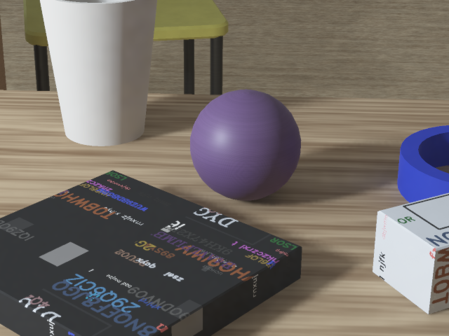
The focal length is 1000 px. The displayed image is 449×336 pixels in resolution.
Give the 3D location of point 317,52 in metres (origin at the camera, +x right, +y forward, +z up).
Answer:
(0.322, 3.461, 0.400)

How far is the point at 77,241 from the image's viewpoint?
0.516m

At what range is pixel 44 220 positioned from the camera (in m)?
0.537

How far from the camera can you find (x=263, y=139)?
1.863 ft

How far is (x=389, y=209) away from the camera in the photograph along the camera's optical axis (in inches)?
20.26

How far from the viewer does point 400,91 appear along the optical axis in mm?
3117

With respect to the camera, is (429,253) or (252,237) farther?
(252,237)

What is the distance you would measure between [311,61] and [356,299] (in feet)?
9.555

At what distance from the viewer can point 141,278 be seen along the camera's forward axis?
483 mm

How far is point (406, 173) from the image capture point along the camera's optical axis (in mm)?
605

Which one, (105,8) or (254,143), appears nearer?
(254,143)

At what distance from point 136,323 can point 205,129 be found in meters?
0.162

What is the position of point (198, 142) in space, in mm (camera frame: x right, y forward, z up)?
(-15, 581, 15)

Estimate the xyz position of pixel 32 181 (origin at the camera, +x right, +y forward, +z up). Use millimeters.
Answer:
(-121, 628, -9)

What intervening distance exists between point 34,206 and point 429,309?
22.0 cm

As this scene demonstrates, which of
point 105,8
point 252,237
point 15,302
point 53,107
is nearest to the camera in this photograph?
point 15,302

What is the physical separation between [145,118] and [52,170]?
106 millimetres

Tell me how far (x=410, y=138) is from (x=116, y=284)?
0.244 meters

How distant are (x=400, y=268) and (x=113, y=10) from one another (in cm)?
25.3

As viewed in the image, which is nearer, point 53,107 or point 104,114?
point 104,114

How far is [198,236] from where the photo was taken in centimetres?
52.2

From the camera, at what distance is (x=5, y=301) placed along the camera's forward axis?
471mm

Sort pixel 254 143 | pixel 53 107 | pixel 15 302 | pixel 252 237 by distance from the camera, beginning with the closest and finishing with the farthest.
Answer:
pixel 15 302 < pixel 252 237 < pixel 254 143 < pixel 53 107
